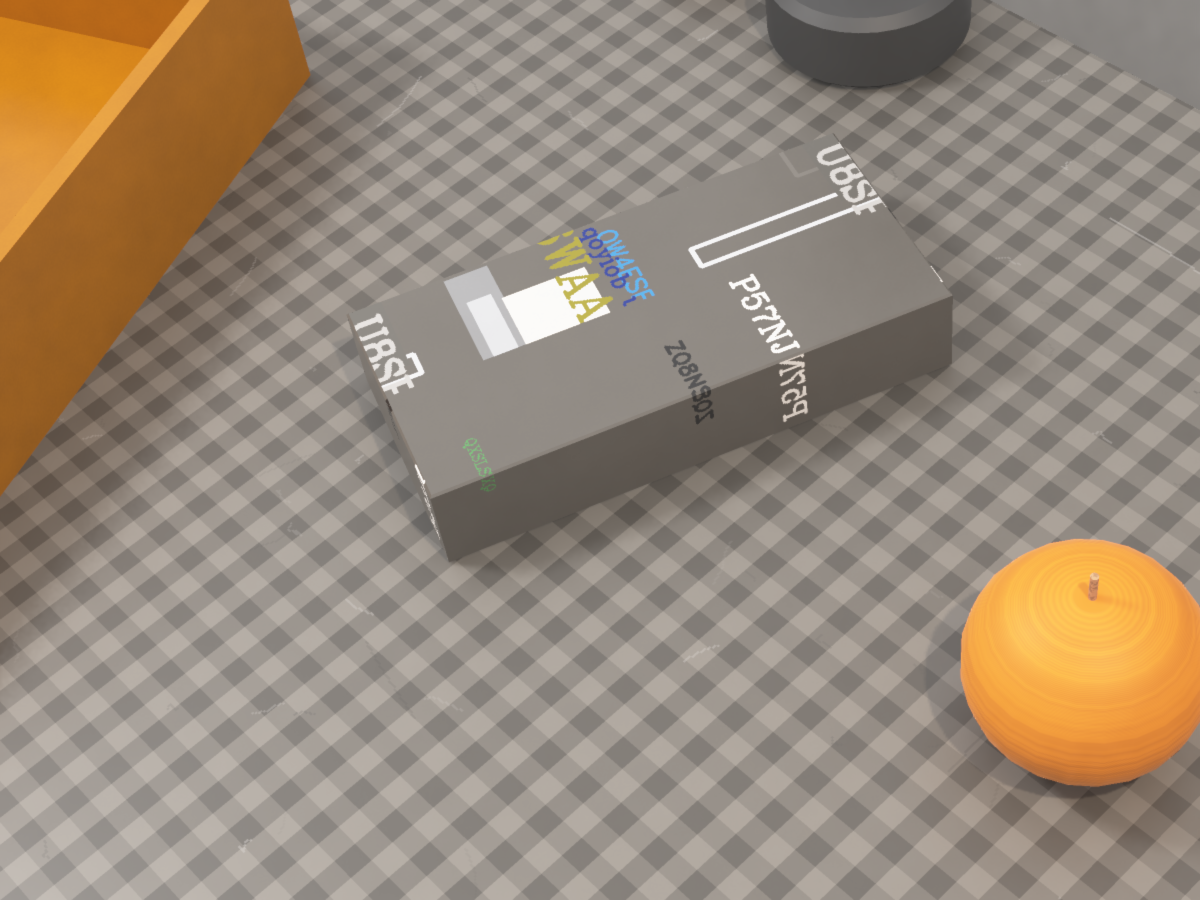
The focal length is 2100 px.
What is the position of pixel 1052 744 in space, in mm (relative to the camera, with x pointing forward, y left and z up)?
(589, -127, -83)

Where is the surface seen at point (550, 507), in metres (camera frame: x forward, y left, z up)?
(0.705, 0.017, -0.019)

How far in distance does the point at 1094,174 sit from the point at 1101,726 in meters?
0.28

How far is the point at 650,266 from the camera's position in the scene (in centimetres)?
73.1

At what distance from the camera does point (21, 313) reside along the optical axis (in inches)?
28.88

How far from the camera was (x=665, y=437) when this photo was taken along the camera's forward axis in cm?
70.2

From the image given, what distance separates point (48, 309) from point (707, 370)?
9.41 inches

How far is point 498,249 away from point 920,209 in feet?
0.52

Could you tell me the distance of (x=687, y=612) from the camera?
2.238ft

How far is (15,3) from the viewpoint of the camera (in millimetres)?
908

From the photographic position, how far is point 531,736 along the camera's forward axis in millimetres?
660

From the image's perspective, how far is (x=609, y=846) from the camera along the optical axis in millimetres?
632

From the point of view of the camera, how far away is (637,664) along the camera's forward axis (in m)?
0.67

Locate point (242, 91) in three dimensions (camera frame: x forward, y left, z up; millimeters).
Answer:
(829, 141, 142)

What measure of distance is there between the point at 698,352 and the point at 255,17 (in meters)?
0.25

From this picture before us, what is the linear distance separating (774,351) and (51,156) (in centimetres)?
33.5

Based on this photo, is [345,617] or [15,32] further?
[15,32]

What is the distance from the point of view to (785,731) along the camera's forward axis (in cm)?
65.0

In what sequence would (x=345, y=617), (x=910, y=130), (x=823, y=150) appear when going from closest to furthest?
(x=345, y=617), (x=823, y=150), (x=910, y=130)

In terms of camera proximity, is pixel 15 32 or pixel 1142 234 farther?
pixel 15 32

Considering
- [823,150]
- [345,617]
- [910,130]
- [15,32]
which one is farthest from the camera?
[15,32]

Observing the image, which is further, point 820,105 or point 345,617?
point 820,105

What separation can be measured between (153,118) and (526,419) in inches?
7.86
